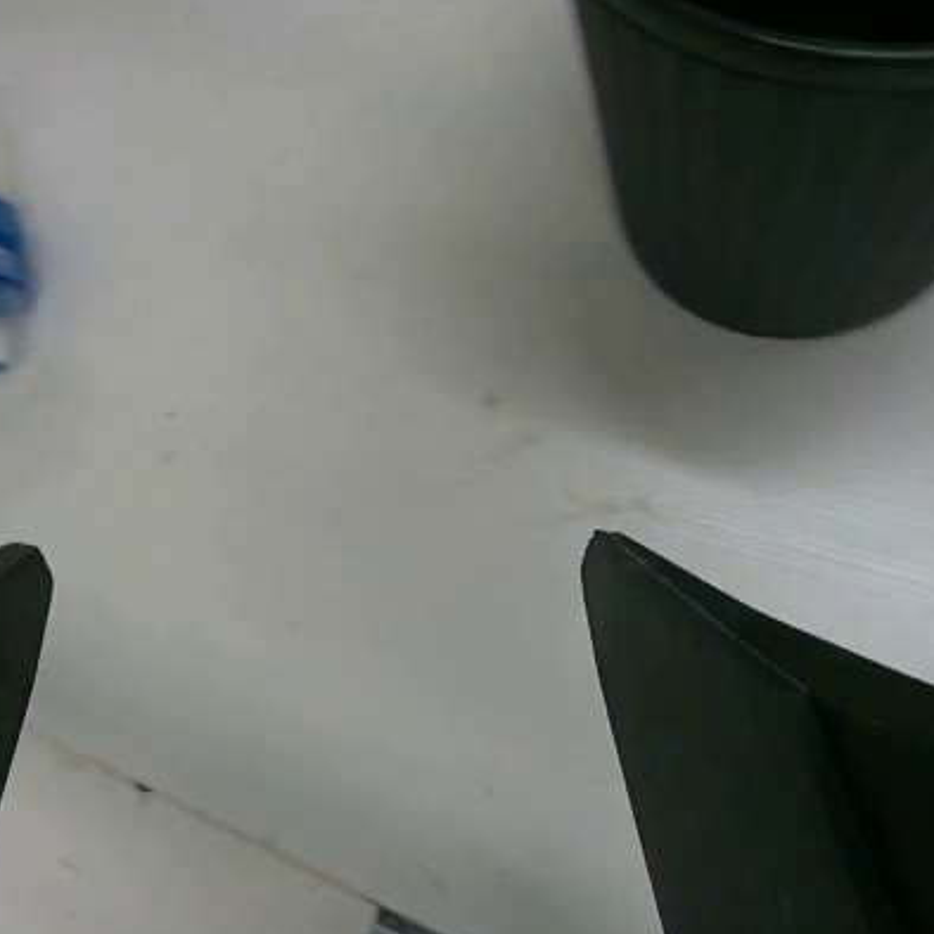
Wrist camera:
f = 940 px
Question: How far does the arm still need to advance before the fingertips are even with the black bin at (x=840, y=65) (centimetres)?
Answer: 14.6 centimetres forward.

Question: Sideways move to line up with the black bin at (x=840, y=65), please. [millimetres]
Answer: About 134 millimetres right, I think.

